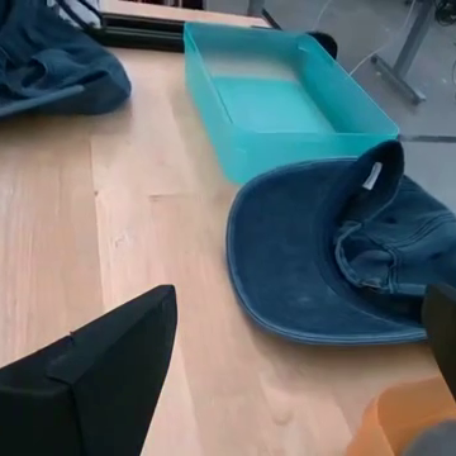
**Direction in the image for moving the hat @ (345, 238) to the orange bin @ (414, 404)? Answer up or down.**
down

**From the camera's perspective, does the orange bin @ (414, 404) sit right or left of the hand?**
right

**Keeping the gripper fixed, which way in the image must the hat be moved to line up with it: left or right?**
left

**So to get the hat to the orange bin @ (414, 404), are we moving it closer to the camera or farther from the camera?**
closer

